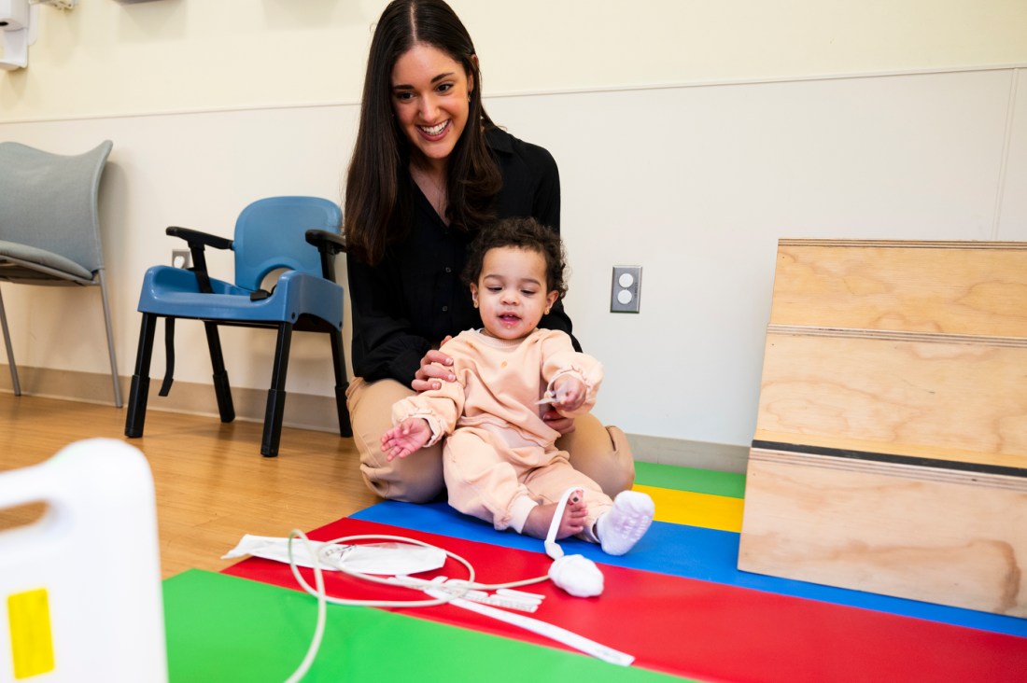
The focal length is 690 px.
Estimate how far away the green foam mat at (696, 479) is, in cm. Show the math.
Edges: (635, 472), (744, 486)
True size ≈ 26.7 cm
Size in pixels = √((744 - 635)² + (486 - 472)²) = 110 px
Depth = focal length × true size / size in pixels = 690 × 26.7 / 110 = 167.5 cm
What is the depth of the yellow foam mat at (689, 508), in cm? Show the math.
Edges: (634, 489), (743, 505)
True size ≈ 22.7 cm
Size in pixels = √((743 - 634)² + (505 - 489)²) = 110 px
Depth = focal length × true size / size in pixels = 690 × 22.7 / 110 = 142.4 cm
